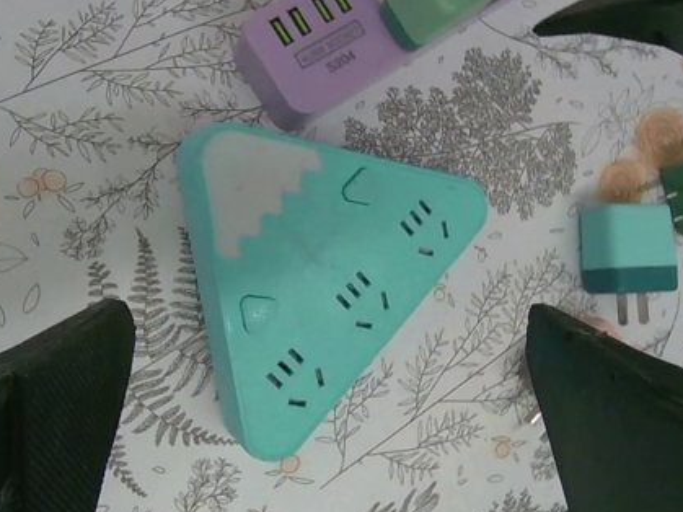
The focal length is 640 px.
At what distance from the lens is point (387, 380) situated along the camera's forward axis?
304mm

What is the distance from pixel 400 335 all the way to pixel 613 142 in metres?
0.162

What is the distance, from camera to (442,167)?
318 millimetres

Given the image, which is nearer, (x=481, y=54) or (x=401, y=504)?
(x=401, y=504)

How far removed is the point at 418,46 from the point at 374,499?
8.09 inches

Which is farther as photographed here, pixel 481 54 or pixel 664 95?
pixel 664 95

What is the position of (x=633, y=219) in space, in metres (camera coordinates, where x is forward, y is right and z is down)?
(0.319, 0.144, -0.018)

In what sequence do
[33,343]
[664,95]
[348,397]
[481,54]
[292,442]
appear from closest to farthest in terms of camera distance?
[33,343]
[292,442]
[348,397]
[481,54]
[664,95]

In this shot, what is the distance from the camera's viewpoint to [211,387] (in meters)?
0.279

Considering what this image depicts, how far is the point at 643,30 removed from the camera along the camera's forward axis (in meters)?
0.216

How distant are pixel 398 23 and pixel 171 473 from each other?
215mm

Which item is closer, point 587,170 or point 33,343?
point 33,343

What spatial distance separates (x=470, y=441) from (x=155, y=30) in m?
0.243

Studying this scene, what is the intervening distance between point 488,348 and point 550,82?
0.144 metres

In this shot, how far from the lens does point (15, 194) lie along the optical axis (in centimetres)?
25.9

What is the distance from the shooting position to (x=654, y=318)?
35.1 centimetres

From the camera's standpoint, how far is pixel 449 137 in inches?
12.58

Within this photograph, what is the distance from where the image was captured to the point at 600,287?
326mm

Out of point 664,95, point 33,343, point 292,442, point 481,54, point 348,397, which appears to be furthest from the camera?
point 664,95

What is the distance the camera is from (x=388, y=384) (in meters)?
0.304

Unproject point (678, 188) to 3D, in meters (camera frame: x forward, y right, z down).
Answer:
(0.349, 0.183, -0.037)

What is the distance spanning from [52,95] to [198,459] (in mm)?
168

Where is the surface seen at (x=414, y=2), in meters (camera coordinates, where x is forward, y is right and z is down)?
(0.250, 0.029, -0.100)
